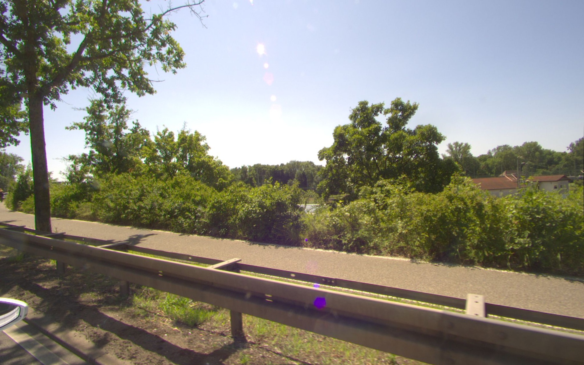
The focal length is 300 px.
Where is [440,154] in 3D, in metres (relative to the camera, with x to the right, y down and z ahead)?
(5.39, -1.18, 10.88)

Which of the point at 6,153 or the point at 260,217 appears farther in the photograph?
the point at 6,153

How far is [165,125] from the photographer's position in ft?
47.4

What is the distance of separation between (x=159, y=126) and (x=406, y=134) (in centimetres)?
1112

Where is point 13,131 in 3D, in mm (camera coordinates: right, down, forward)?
(-14217, -2769, 15249)

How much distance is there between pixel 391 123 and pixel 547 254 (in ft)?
31.5

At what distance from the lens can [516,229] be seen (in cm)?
475

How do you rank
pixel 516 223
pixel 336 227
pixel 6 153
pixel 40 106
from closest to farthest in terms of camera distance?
pixel 516 223
pixel 336 227
pixel 40 106
pixel 6 153

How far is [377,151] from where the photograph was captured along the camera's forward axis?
1136cm

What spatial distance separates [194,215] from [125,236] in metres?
1.92

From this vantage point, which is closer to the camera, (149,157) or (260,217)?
(260,217)

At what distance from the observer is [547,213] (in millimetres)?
4444

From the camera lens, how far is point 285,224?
6.97 metres

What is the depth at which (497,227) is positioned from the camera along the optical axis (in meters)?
5.04

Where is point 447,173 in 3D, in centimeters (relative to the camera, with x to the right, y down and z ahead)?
(570, -51, 1097)

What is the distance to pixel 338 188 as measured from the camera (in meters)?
14.0

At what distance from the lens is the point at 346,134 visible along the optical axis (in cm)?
1162

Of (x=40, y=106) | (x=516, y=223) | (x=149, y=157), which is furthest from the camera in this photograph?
(x=149, y=157)

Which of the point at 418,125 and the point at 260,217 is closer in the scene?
the point at 260,217

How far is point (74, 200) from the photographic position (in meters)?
14.2

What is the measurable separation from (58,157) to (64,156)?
0.29 meters

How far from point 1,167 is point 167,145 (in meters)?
17.4

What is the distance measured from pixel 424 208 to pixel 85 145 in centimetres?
1713
